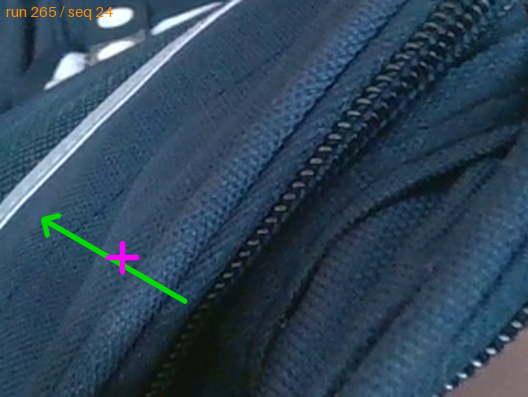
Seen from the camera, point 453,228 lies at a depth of 8 centimeters.
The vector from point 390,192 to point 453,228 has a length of 1 centimeter.
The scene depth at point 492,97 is 9 centimeters.
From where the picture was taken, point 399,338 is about 7 centimeters away.
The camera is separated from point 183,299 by 9 centimeters.
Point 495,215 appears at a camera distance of 7 centimeters.
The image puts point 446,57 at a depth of 9 centimeters.
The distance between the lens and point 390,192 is 8 centimeters.
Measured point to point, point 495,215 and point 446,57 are 2 centimeters apart.
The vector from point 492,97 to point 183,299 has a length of 4 centimeters.
